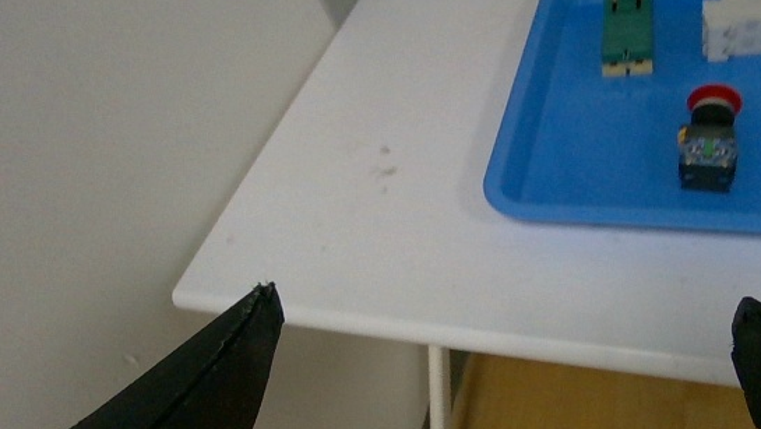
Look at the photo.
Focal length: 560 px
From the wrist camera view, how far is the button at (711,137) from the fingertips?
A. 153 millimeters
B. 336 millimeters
B
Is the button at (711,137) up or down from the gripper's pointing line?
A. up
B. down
B
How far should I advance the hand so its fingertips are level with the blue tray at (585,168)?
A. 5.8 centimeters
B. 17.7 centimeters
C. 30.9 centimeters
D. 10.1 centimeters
C
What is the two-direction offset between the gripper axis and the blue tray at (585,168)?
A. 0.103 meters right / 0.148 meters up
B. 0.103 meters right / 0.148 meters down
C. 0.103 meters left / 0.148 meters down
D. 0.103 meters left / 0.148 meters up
B
